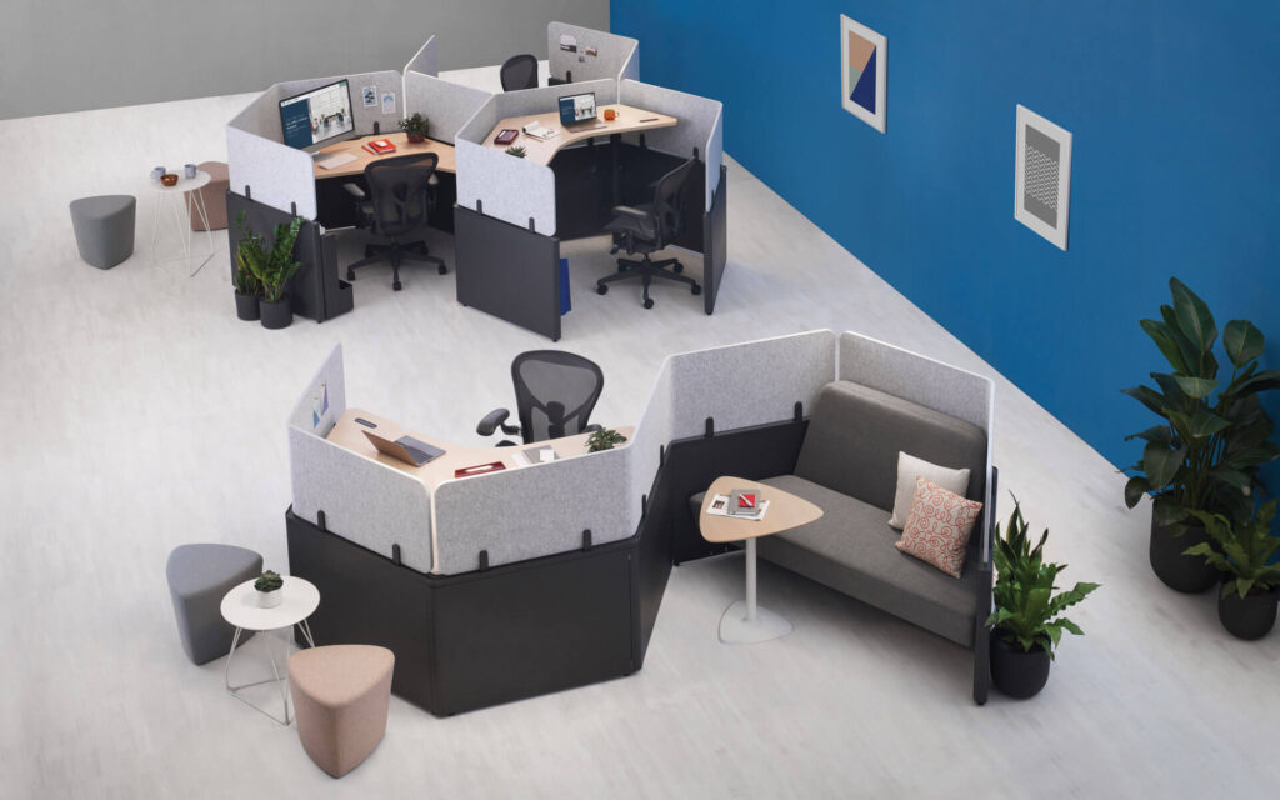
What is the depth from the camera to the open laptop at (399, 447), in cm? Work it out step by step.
Edge pixels: (362, 432), (434, 460)
True size across the line of sight: about 31.1 cm
Size in pixels = sqrt((434 - 362)^2 + (460 - 432)^2) = 77 px
Focal length: about 1480 px
Distance from the camera = focal length * true size / size in pixels = 1480 * 31.1 / 77 = 597.8 cm
